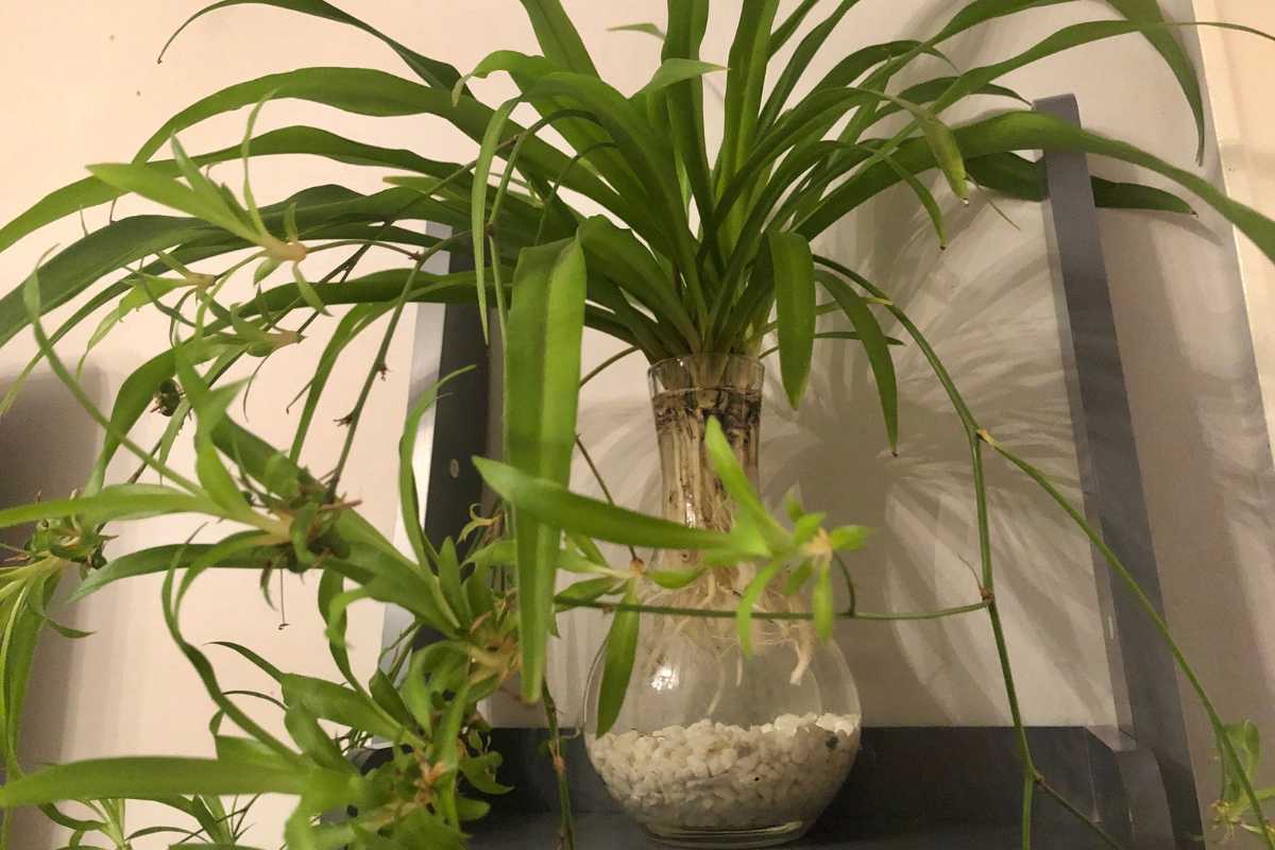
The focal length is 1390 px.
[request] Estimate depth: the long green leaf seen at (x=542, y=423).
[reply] The camera is 466 millimetres from the long green leaf seen at (x=542, y=423).
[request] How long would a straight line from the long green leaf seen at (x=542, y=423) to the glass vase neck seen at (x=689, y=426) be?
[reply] Roughly 229 millimetres in a straight line.
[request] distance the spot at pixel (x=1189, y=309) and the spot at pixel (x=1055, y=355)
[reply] roughly 76 millimetres
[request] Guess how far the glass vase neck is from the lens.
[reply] I'd say 688 millimetres.
